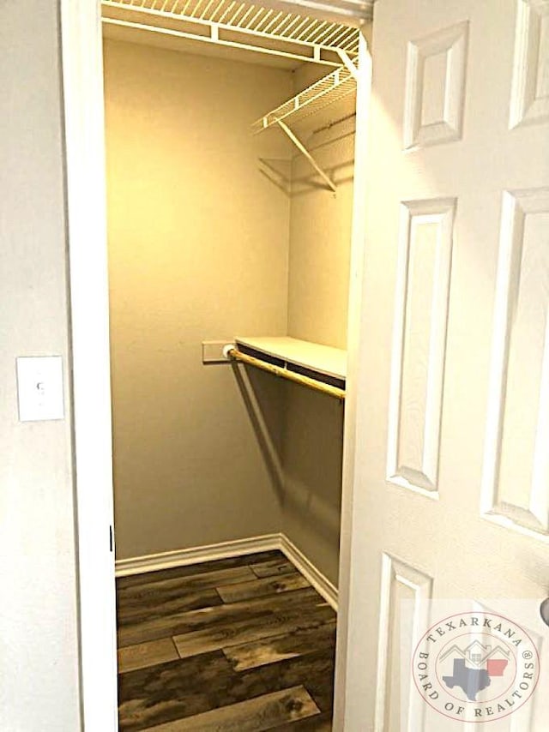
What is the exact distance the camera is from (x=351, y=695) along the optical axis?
5.04 feet

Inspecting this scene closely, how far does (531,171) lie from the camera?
1019 millimetres

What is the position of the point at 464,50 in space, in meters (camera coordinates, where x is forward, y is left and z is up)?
(1.13, -0.35, 0.58)

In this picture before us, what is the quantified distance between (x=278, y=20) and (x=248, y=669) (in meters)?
2.32

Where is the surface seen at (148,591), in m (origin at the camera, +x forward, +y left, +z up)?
(2.76, 0.56, -1.01)

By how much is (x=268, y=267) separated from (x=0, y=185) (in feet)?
6.36

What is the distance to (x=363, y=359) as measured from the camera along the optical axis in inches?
56.3

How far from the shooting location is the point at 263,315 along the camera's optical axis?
2.98 meters

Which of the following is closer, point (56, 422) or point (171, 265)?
point (56, 422)

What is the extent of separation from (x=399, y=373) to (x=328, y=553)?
160cm

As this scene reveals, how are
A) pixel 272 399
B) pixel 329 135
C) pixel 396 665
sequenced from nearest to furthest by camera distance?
pixel 396 665
pixel 329 135
pixel 272 399

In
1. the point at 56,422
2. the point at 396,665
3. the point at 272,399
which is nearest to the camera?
the point at 56,422

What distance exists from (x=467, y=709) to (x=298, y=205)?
2.20 metres

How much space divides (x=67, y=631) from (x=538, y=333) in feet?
3.41

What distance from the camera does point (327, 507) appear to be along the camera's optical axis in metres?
2.70

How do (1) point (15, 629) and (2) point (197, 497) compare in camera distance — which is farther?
(2) point (197, 497)

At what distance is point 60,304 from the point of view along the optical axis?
1.13 metres

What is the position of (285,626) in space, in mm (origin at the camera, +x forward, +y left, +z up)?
(2500, -43, -1055)

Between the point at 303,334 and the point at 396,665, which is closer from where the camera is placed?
the point at 396,665

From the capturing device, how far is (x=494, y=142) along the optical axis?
3.53ft

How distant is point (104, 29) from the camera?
2426 millimetres

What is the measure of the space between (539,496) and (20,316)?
963 mm

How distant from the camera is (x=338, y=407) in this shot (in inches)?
102
